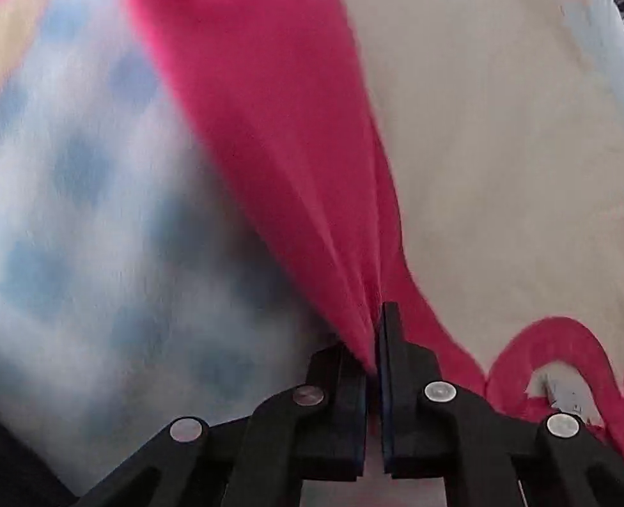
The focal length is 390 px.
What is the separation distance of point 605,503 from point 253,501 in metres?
0.058

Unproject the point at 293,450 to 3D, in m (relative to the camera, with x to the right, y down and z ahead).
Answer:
(-0.004, 0.037, 0.068)

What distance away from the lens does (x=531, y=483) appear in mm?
57

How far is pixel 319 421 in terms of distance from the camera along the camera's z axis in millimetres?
76

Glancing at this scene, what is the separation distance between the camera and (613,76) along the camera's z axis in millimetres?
542

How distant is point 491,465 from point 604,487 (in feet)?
0.070

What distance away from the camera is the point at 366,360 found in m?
0.092

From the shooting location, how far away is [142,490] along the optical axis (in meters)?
0.059

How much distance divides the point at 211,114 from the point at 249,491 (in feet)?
0.307

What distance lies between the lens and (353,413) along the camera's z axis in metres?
0.077

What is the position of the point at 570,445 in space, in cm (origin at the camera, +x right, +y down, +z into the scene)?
(4.3, 3.5, 5.2)

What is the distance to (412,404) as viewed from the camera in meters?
0.072

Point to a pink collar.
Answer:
(557,334)

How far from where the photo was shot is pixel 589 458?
48mm
